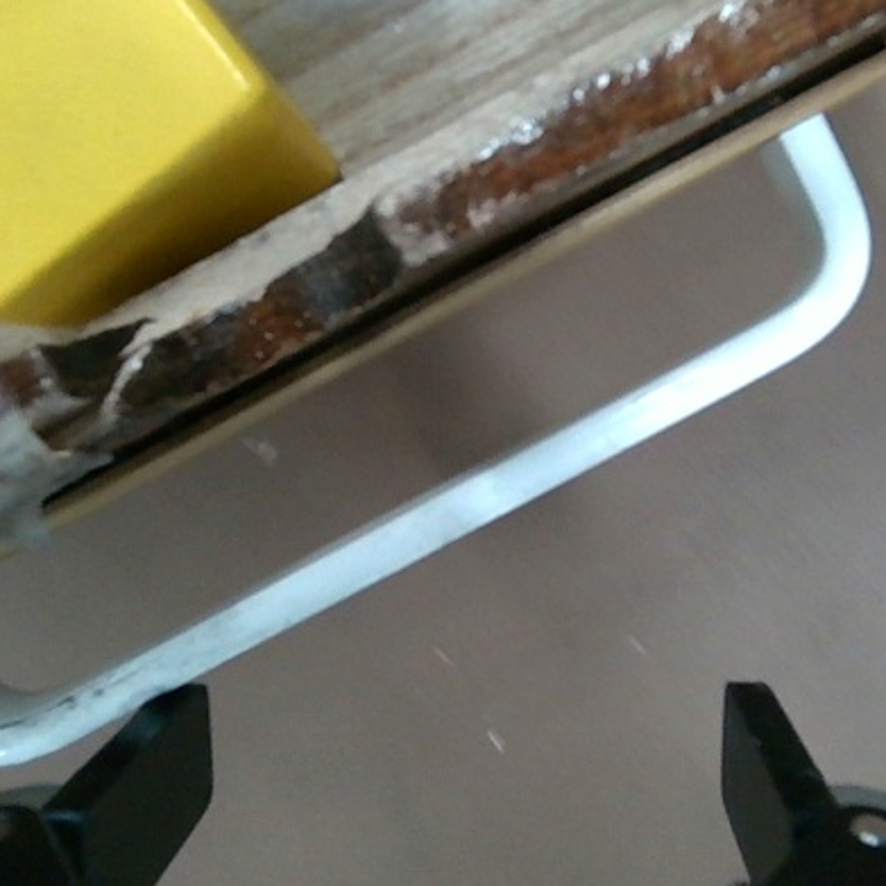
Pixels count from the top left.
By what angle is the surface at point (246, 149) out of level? ~86 deg.
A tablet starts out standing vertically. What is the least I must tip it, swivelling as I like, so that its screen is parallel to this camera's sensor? ~83 deg.
